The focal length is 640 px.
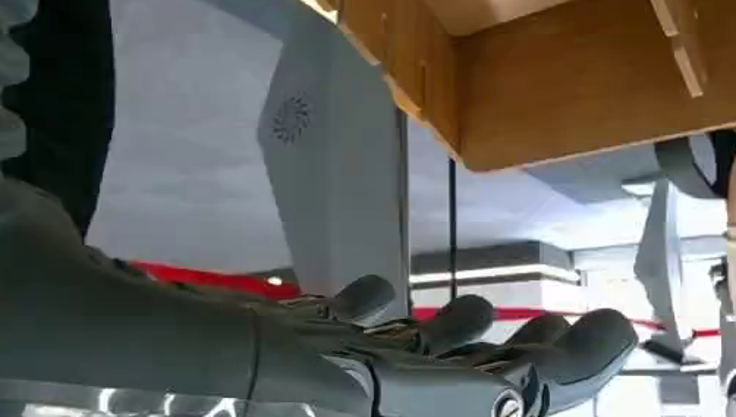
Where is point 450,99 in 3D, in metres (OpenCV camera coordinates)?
(0.035, -0.045, 0.259)

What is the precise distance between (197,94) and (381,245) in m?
1.46

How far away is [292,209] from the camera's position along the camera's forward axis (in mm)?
1225

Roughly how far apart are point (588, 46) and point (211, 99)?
7.876 ft

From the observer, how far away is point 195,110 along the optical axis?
261.8 centimetres

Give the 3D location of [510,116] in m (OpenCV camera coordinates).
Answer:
(0.057, -0.036, 0.245)

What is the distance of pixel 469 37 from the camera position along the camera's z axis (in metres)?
0.26

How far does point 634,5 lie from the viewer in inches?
8.62

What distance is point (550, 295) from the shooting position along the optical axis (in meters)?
5.37

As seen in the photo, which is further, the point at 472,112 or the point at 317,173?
the point at 317,173

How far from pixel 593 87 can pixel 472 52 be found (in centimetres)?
5.8

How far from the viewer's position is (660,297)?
329.5 centimetres

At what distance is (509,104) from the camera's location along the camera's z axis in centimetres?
24.6

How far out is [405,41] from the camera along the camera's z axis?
24.0cm

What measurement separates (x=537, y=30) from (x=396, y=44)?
0.189 feet

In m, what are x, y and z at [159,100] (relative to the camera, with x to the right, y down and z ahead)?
(-0.786, -0.415, 2.517)

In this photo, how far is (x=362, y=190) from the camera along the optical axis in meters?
1.27

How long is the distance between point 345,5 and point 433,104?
0.179 feet

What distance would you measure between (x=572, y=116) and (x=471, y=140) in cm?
4.4
